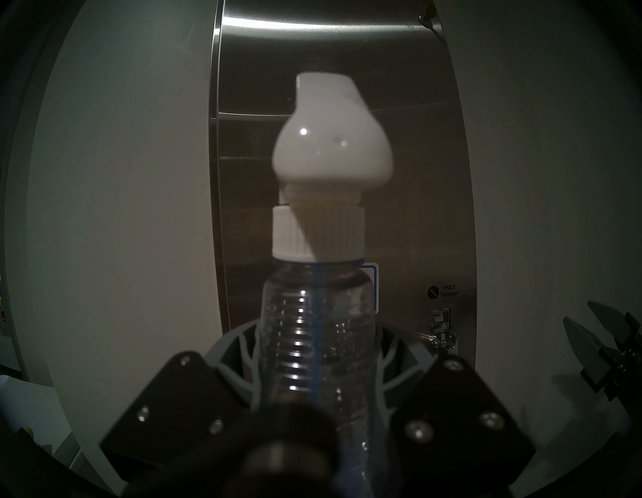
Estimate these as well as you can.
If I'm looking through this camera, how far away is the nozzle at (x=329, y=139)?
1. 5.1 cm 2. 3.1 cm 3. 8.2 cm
3.
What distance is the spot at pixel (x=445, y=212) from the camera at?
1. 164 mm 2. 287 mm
2.
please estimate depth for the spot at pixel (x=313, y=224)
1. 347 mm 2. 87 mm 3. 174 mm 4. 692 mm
2.
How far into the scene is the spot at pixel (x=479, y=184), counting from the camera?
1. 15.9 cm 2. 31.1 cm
2.
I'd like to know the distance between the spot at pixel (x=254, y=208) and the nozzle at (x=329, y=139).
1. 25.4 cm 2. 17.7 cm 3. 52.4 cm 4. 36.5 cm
2.
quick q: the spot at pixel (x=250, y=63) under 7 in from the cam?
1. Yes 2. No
2.
